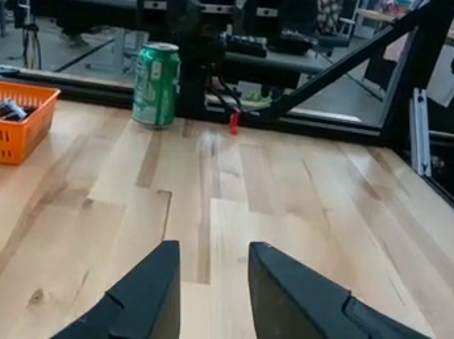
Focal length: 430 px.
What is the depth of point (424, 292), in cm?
37.7
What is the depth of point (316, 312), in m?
0.069
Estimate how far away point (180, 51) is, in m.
0.682
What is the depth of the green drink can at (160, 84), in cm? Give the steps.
Actual size: about 6.5 cm
Opposite edges: (134, 83), (177, 86)
Size in the image = sqrt((177 - 134)^2 + (86 - 83)^2) = 43 px
Distance = focal length * actual size / size in the image = 430 * 6.5 / 43 = 65.0 cm
